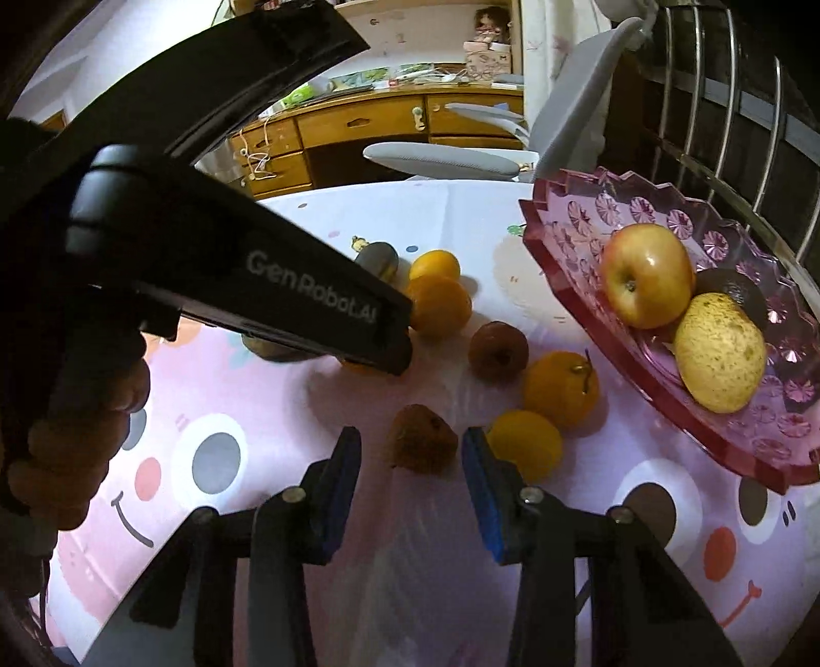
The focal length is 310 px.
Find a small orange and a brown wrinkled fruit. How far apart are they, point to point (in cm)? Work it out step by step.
Small orange: at (522, 444), depth ≈ 12.0 cm
Brown wrinkled fruit: at (422, 444), depth ≈ 13.2 cm
Gap in the image plane ≈ 4.1 cm
Depth gap = 13.2 - 12.0 = 1.2 cm
Straight-line distance = sqrt(gap in the image plane^2 + depth gap^2) = sqrt(4.1^2 + 1.2^2) = 4.3 cm
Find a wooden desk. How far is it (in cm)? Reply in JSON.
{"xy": [369, 128], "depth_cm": 90.4}
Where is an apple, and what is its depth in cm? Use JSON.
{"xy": [646, 274], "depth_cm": 13.5}
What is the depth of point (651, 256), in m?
0.131
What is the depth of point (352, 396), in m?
0.176
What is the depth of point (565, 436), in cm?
14.5
